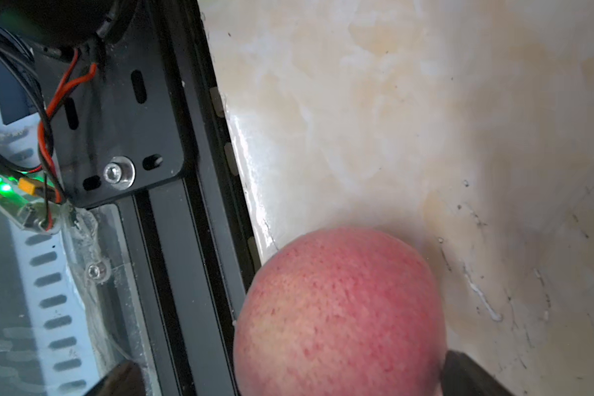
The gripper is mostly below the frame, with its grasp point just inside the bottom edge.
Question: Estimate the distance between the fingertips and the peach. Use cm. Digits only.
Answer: 1.8

